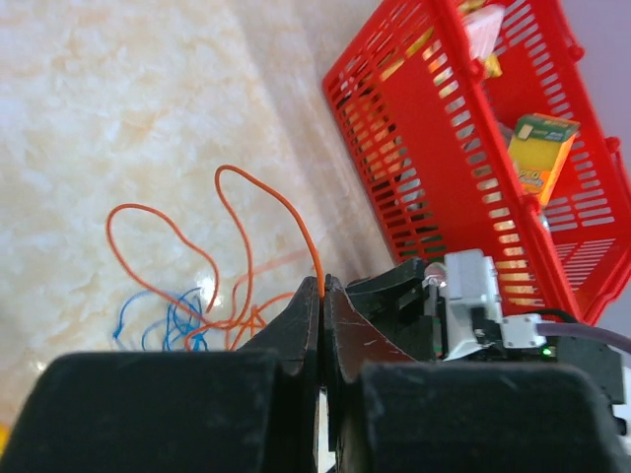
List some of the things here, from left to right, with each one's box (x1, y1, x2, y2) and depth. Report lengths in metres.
blue string: [112, 288, 209, 351], 0.398 m
red plastic basket: [323, 0, 631, 324], 0.458 m
yellow green box: [509, 113, 580, 206], 0.561 m

